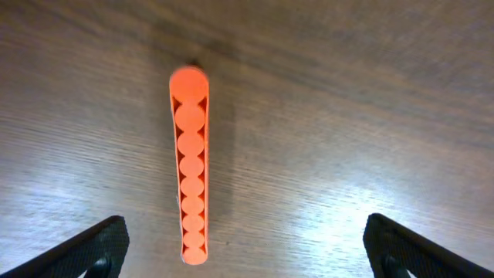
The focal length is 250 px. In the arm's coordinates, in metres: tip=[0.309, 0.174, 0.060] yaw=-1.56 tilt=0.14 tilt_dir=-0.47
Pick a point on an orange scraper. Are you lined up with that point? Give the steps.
Orange scraper: pixel (189, 83)
Going straight down, the gripper lands at: (239, 155)
Gap right in the picture ≈ -0.024 m
Gap up in the picture ≈ 0.048 m
Picture right, in the arm's axes = (cos(yaw), sin(yaw)) = (cos(-1.56), sin(-1.56)) = (0.011, -1.000)
Picture up, in the arm's axes = (-sin(yaw), cos(yaw)) = (1.000, 0.011)
Move = gap right × picture right + gap up × picture up = -0.024 × (0.011, -1.000) + 0.048 × (1.000, 0.011) = (0.048, 0.025) m
Goal = tip + move = (0.309, 0.174) + (0.048, 0.025) = (0.357, 0.199) m
Distance to move = √(0.048² + 0.025²) = 0.054 m
Lined up (within 0.02 m)? 0.054 ≥ 0.02, so no
